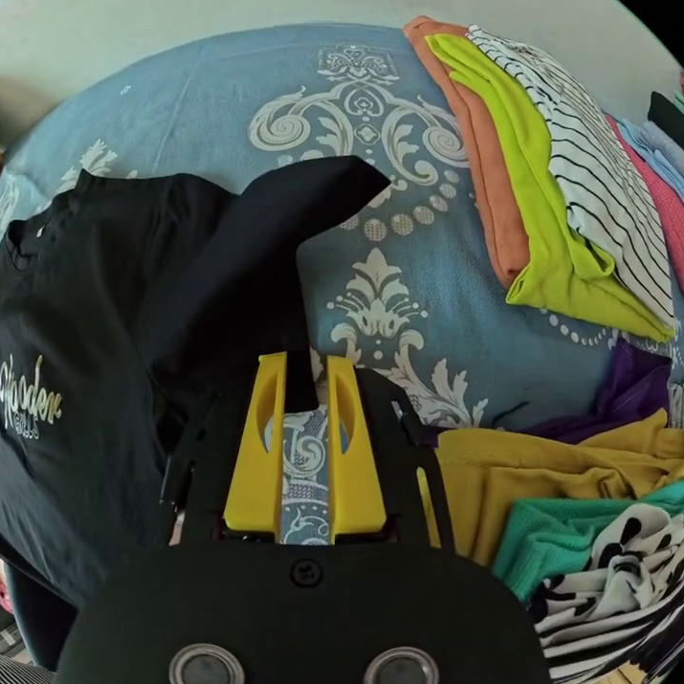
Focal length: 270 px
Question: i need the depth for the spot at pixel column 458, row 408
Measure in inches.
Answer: 7.5

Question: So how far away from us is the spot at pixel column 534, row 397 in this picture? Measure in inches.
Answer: 7.6

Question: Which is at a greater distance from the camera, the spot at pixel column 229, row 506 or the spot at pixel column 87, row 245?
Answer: spot at pixel column 87, row 245

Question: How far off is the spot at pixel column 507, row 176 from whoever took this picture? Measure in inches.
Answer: 6.5

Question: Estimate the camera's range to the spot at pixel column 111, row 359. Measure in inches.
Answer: 7.3

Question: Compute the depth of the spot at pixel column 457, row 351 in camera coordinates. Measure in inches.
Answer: 7.7

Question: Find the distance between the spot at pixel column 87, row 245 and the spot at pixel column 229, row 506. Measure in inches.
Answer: 12.7

